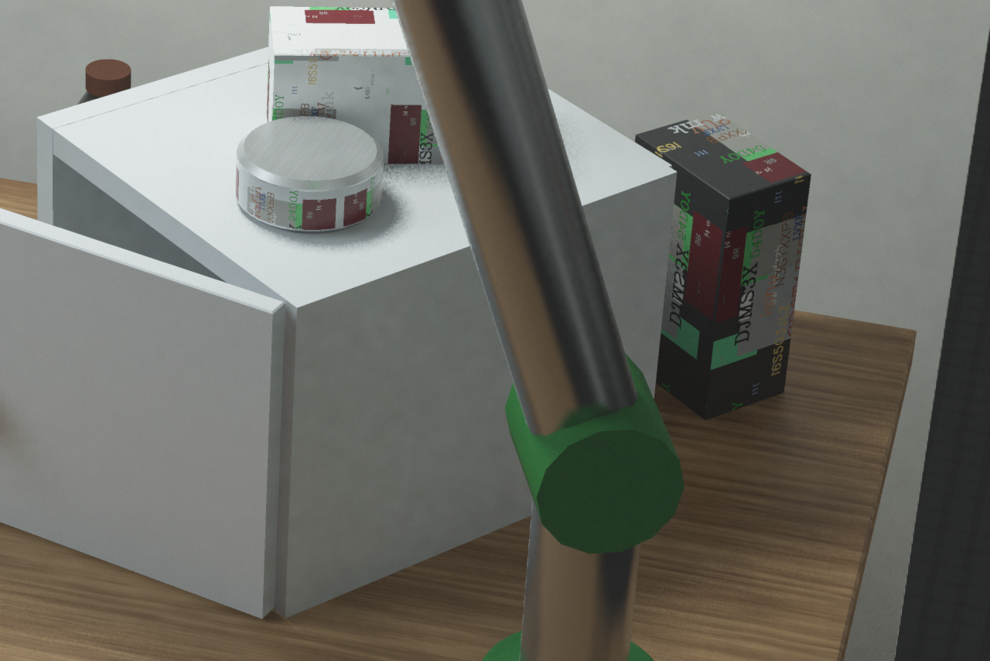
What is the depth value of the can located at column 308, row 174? approximately 2.01 m
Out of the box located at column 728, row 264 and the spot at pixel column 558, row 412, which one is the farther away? the box located at column 728, row 264
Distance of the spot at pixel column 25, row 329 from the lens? approximately 2.04 m
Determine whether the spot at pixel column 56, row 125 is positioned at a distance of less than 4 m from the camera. yes
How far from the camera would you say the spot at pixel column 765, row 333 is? approximately 2.27 m
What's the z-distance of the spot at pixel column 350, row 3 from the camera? approximately 2.62 m
